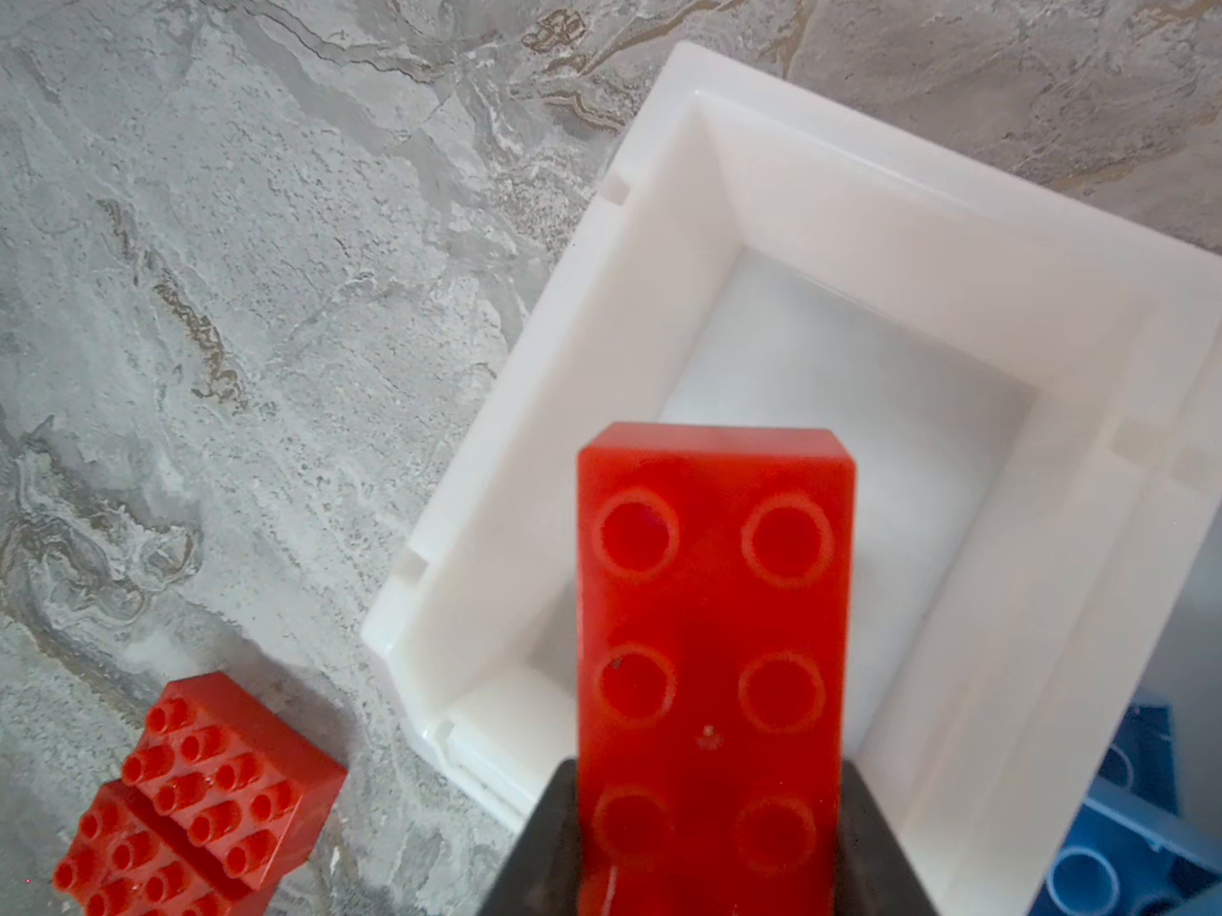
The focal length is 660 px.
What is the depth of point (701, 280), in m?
0.194
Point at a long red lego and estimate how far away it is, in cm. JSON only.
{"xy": [717, 659], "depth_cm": 7.4}
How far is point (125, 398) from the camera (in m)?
0.265
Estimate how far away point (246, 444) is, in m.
0.249
